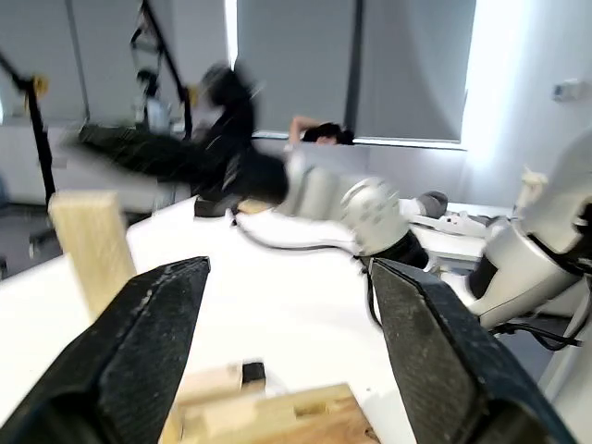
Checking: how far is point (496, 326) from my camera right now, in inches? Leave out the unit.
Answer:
10.8
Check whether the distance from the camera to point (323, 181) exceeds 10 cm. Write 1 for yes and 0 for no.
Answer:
1
